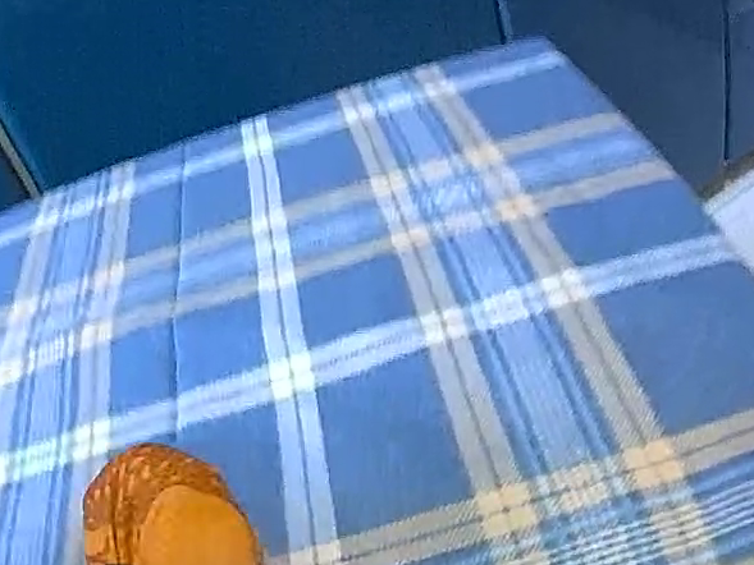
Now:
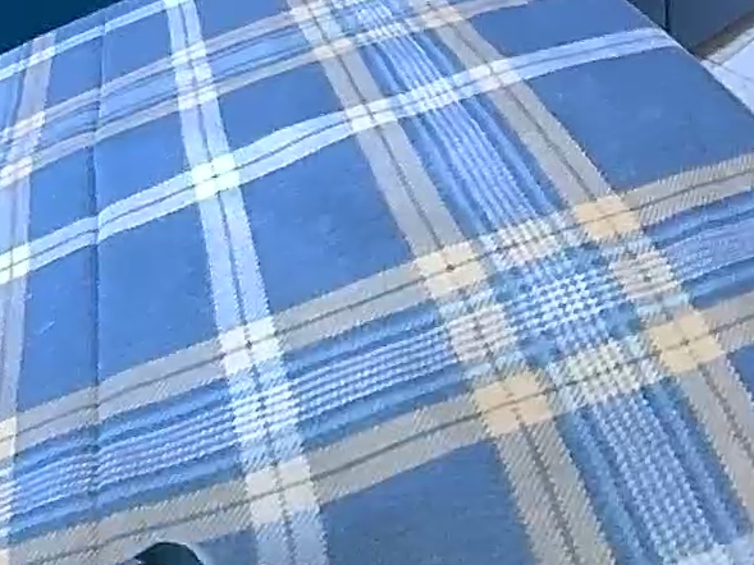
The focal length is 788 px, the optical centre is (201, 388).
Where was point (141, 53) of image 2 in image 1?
[221, 210]
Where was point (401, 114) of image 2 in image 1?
[472, 328]
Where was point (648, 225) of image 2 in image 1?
[691, 474]
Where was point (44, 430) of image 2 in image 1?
out of view
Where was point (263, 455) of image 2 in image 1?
out of view
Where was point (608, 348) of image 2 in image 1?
out of view
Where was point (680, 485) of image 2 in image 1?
out of view
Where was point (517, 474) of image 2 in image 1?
out of view
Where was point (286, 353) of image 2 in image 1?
out of view
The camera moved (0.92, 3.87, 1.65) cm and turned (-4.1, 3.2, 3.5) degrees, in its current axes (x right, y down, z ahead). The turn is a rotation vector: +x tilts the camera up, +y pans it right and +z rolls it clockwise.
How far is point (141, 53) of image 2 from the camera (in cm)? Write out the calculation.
Match in image 1: (221, 210)
Lens distortion: too large to triangulate
Depth ≈ 29.4 cm
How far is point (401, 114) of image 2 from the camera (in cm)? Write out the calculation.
Match in image 1: (472, 328)
Lens distortion: too large to triangulate
Depth ≈ 20.7 cm
